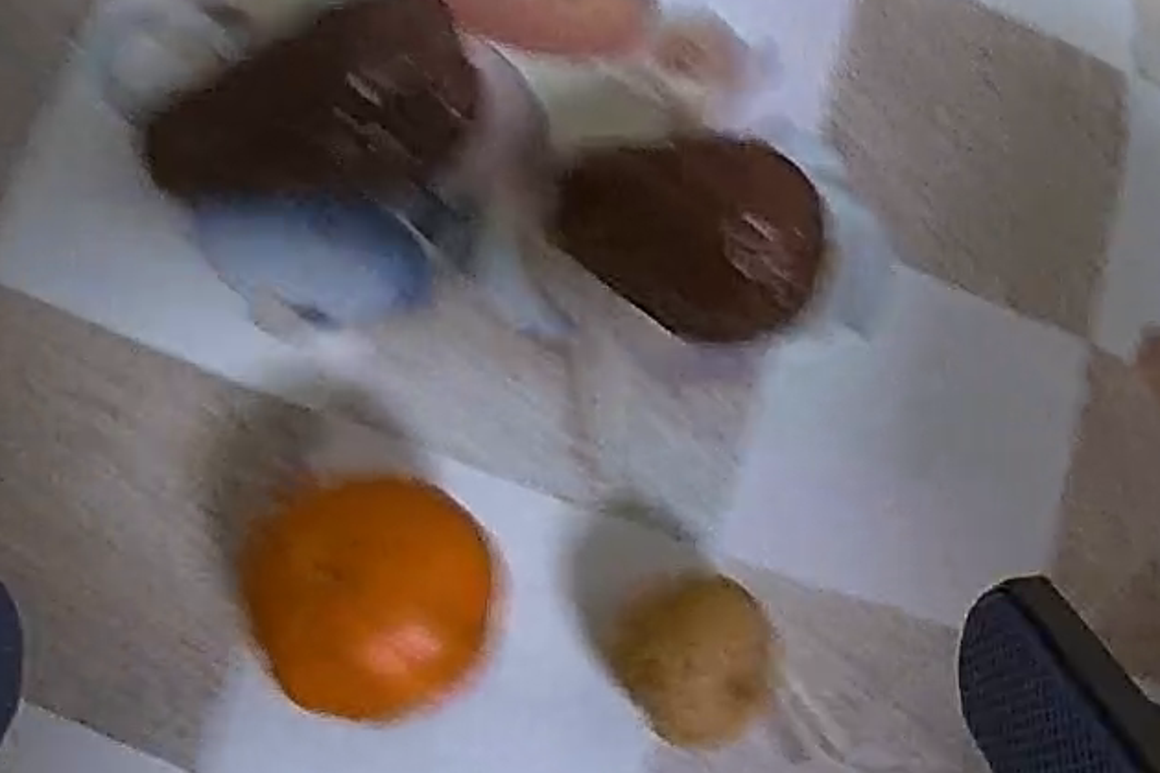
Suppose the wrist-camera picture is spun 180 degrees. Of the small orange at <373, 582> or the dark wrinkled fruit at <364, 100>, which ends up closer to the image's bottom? The dark wrinkled fruit
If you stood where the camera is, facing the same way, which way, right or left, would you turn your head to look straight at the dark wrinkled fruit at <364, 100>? Left
